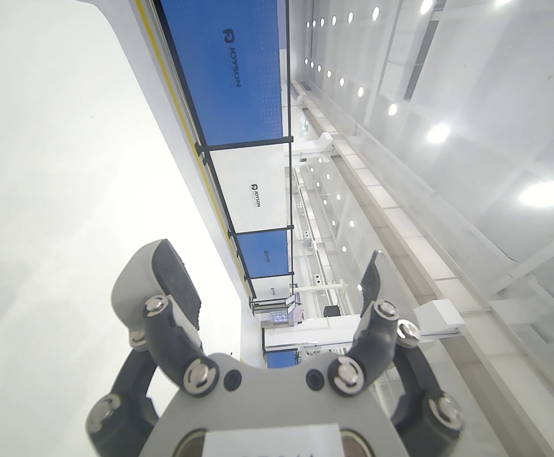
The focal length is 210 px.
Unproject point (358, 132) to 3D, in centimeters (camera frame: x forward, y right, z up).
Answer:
(479.0, 207.8, 270.7)

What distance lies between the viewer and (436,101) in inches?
113.53

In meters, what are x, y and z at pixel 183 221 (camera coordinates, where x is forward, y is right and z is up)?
(0.464, -0.216, 0.049)

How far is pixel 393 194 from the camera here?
413.2cm

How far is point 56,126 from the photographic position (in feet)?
0.645

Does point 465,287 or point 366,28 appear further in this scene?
point 366,28

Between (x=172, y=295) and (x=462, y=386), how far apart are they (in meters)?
4.730

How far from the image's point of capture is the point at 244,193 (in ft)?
8.486

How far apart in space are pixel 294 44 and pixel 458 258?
22.501ft

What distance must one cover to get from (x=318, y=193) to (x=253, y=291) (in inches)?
158.64

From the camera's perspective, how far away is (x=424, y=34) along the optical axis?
2.802 m

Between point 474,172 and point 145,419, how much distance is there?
3931 millimetres

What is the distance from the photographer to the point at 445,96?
2.744 m

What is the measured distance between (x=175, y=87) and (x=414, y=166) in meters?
3.882

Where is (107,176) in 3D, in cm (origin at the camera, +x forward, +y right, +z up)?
(25.9, -22.3, 8.8)

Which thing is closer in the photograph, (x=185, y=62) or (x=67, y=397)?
(x=67, y=397)

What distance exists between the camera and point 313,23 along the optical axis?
17.135ft

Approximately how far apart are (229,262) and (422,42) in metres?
4.495

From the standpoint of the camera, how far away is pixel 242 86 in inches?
72.86

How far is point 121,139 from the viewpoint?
0.292 meters

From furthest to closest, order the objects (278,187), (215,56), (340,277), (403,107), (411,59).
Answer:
(340,277)
(403,107)
(411,59)
(278,187)
(215,56)

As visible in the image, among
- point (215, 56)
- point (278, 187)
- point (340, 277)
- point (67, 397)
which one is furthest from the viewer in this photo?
point (340, 277)

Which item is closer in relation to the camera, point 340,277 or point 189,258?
point 189,258
